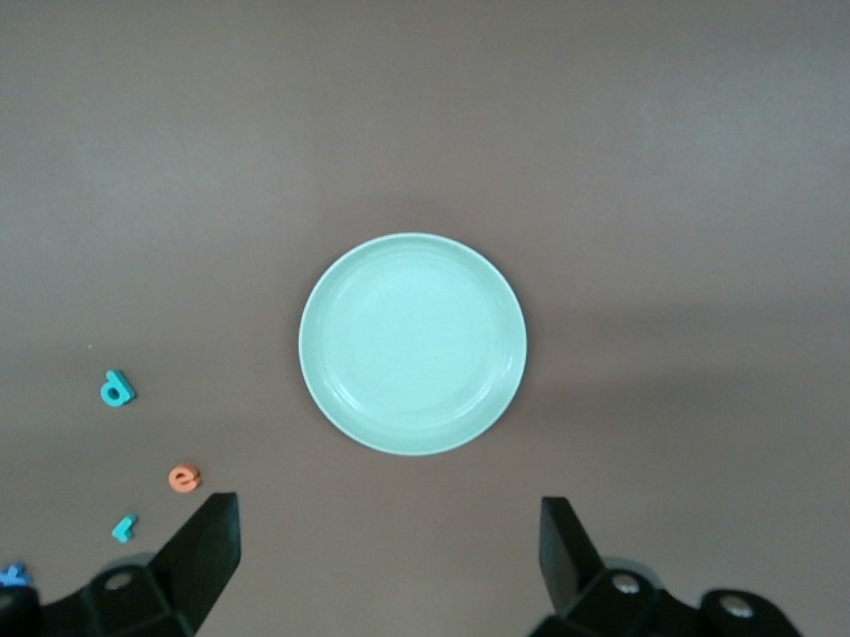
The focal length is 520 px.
In 3D, how far are the fingertips from the blue plate at (412, 339)? Give it in cm.
Answer: Estimated at 30.7 centimeters.
